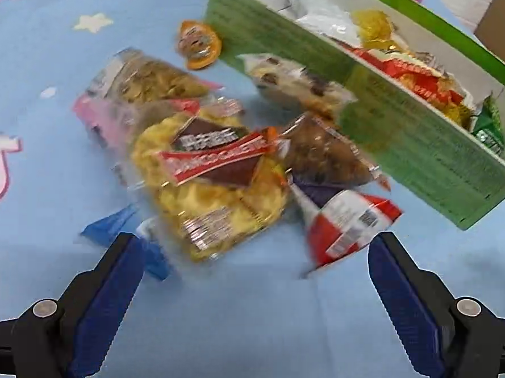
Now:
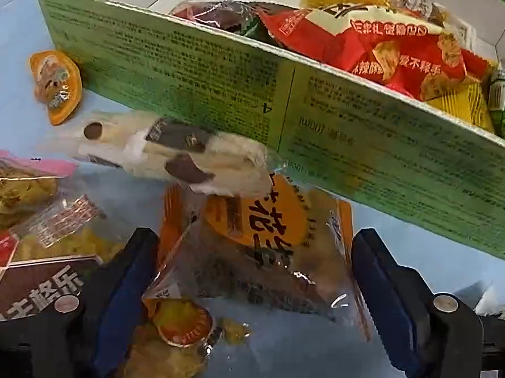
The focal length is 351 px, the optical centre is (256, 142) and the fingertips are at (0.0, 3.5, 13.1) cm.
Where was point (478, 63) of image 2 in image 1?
[458, 98]
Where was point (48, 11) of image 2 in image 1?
out of view
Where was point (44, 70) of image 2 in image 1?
[191, 33]
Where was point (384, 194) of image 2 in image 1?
[392, 158]
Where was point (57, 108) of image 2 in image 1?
[197, 59]
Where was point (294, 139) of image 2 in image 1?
[350, 112]
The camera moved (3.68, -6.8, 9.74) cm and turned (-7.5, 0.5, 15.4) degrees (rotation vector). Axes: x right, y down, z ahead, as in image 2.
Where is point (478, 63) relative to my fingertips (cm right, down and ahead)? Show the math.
Match in image 1: (458, 98)
Lens distortion: too large to triangulate
Depth by eye ~ 13.6 cm
Right of the camera ~ 10.3 cm
Down from the camera ~ -3.7 cm
Offset = (right, down, depth) - fingertips = (10.3, -3.7, 13.6) - (0.0, 3.5, 13.1) = (10.3, -7.2, 0.5) cm
Is that point where the fingertips would close? no
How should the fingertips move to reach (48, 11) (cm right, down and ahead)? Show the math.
Match in image 1: out of view, so can't triangulate
Depth by eye ~ 14.4 cm
Right of the camera ~ -10.4 cm
Down from the camera ~ -6.5 cm
Offset = (right, down, depth) - fingertips = (-10.4, -6.5, 14.4) - (0.0, 3.5, 13.1) = (-10.4, -10.0, 1.3) cm
Is that point where the fingertips would close? no
